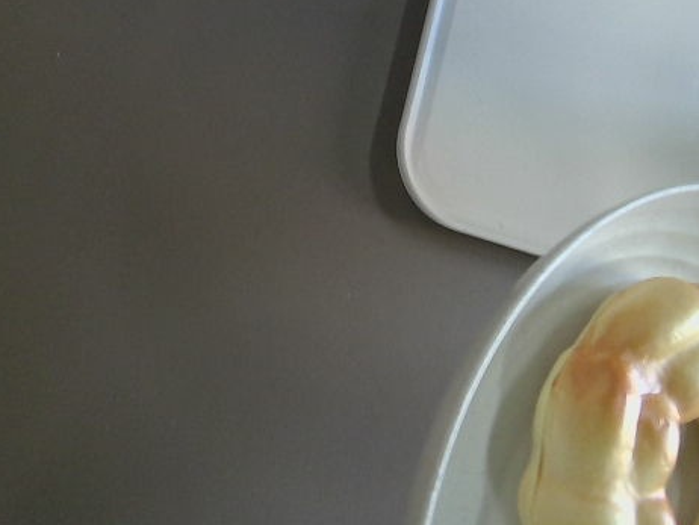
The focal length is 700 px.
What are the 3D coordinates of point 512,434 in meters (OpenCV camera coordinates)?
(0.043, 0.046, 0.188)

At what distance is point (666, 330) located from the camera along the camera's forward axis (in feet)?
0.58

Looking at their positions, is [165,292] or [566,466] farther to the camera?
[165,292]

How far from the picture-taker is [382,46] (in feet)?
1.05

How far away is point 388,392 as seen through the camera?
321 millimetres

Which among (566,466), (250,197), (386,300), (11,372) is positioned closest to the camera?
(566,466)

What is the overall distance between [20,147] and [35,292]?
0.06m

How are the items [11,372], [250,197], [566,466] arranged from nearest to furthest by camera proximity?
[566,466], [11,372], [250,197]

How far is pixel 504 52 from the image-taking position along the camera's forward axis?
0.34 metres

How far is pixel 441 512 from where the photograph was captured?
0.581 ft

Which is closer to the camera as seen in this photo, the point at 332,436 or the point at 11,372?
the point at 11,372

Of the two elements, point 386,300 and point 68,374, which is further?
point 386,300

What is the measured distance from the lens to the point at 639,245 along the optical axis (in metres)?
0.20

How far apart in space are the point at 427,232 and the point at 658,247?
134 millimetres

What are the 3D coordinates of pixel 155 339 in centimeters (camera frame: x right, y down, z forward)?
(-7.9, 3.1, 28.7)

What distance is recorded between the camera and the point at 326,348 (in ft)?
1.02

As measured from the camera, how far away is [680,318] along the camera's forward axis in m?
0.18

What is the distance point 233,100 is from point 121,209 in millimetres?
66

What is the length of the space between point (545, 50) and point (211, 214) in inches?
7.21

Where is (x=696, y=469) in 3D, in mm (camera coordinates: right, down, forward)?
(100, 59, 204)

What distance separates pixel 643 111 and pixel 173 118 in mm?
238

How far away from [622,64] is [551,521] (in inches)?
10.39

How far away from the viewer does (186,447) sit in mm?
292
